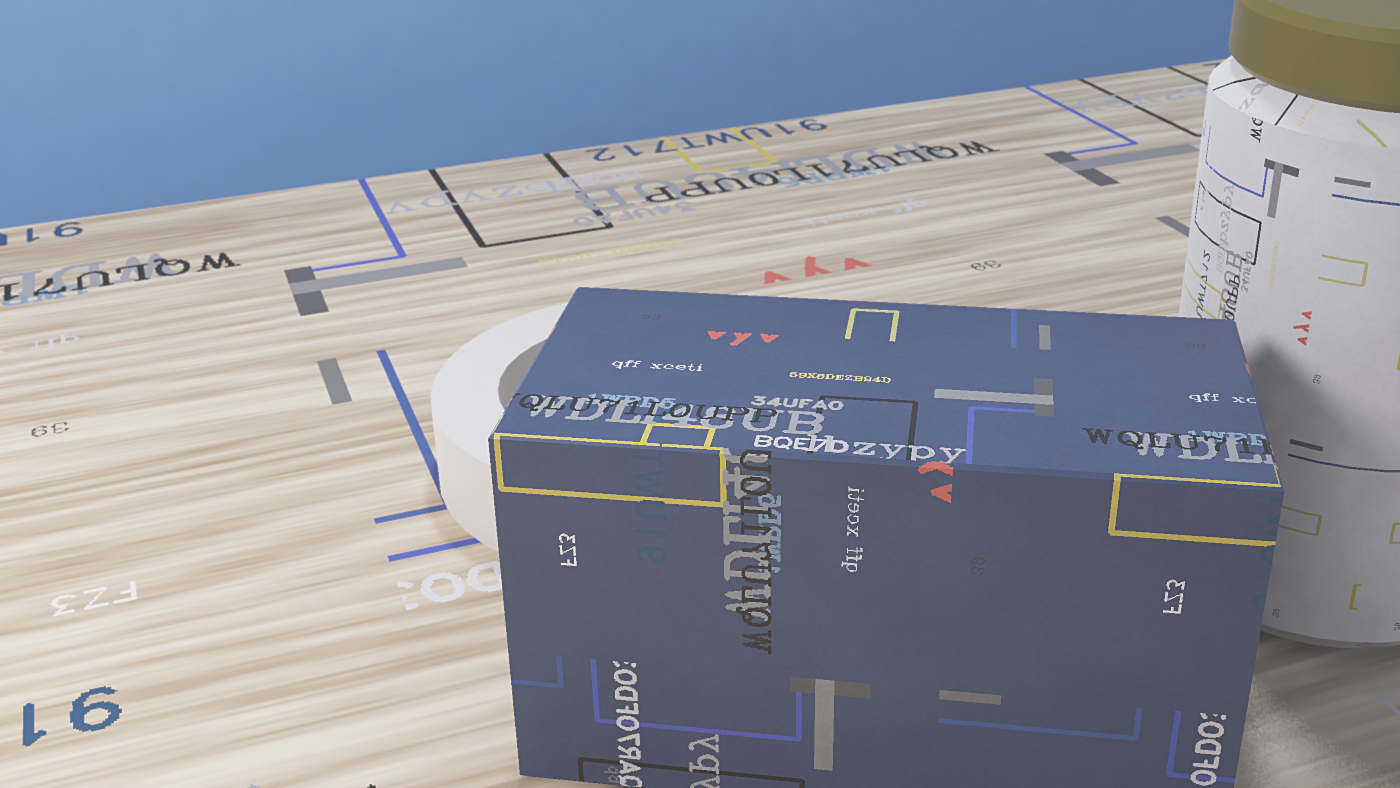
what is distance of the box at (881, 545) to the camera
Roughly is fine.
Roughly 27 cm.
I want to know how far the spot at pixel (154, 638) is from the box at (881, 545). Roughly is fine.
Roughly 17 cm.
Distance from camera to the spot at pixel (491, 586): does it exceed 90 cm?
No.
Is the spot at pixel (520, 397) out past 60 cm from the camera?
No.
